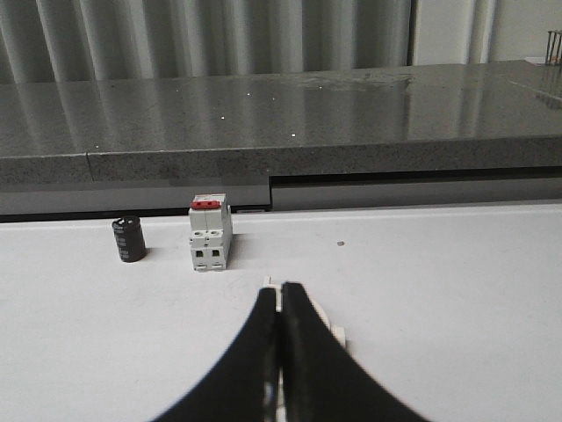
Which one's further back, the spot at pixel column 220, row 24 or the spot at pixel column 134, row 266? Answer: The spot at pixel column 220, row 24
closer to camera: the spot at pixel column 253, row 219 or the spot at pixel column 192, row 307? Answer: The spot at pixel column 192, row 307
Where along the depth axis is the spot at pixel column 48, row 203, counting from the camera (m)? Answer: 0.599 metres
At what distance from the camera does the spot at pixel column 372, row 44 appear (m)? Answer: 1.054 metres
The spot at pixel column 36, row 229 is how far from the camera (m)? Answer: 0.575 metres
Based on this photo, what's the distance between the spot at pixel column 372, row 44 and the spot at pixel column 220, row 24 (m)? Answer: 0.371 metres
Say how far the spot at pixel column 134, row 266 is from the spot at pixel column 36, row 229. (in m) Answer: 0.183 metres
